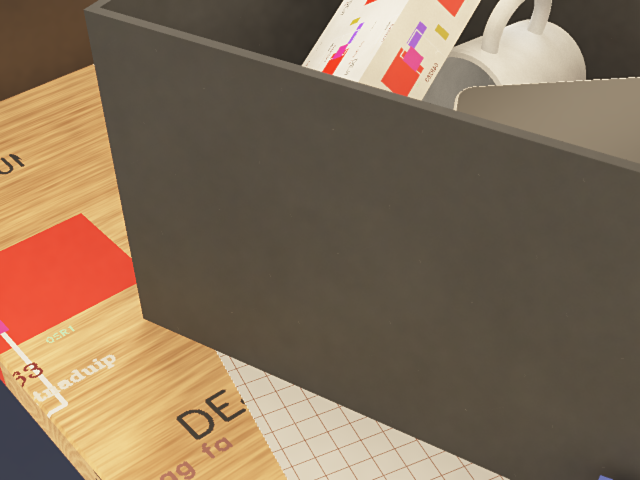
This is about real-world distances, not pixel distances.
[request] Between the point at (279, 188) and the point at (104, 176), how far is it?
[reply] 307 millimetres
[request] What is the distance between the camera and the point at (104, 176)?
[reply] 857 millimetres
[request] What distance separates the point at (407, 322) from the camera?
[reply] 590 millimetres
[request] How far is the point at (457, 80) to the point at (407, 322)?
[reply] 181 millimetres
